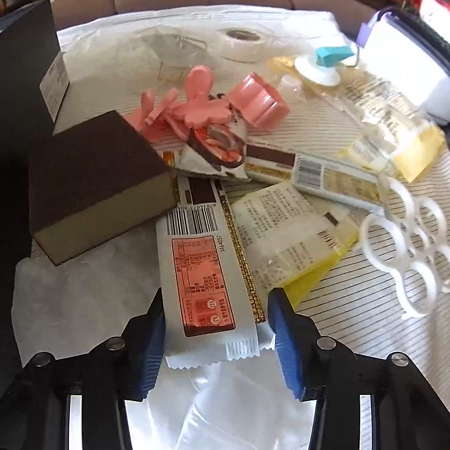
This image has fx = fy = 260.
The z-distance from the camera to the tape roll at (241,45) is 24.6 cm.
The width across the barcoded snack packet at (213,310) works out to 3.9 cm.
The depth at the barcoded snack packet at (213,310) is 10.1 cm.
